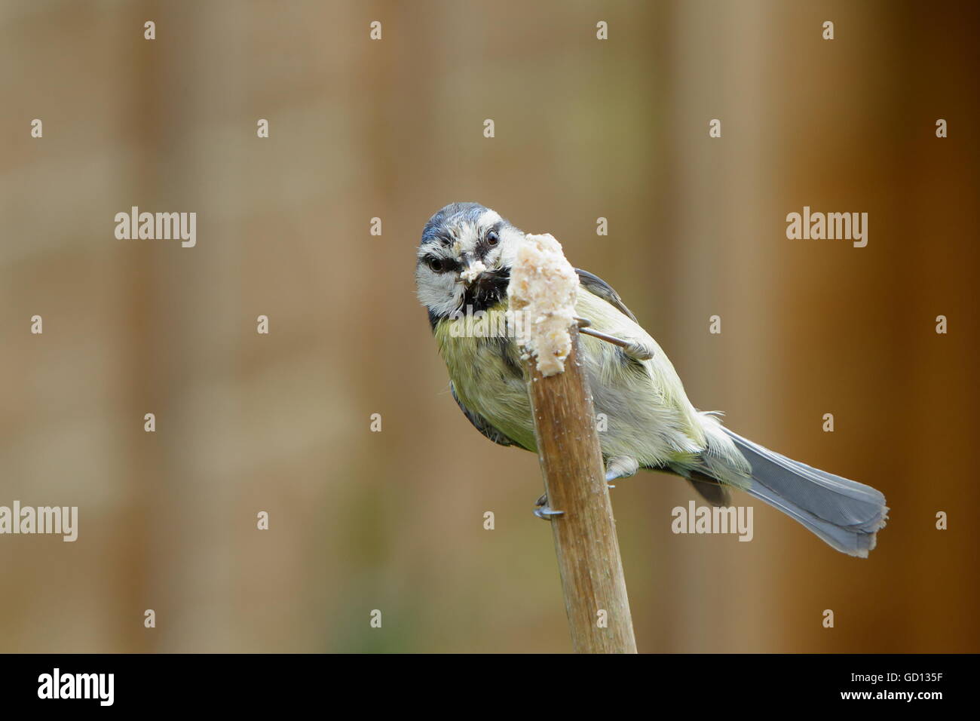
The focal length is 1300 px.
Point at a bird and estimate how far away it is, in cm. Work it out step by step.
Pixel: (616, 387)
Endpoints: (415, 265), (871, 547)
Span in the image = sqrt((871 - 415)**2 + (547 - 265)**2) = 536 px
True span ~ 12.2 cm
Distance from the camera = focal length * true span / span in the image = 1300 * 12.2 / 536 = 29.6 cm
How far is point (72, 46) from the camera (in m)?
0.39
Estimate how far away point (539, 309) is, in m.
0.21
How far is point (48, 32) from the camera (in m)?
0.39
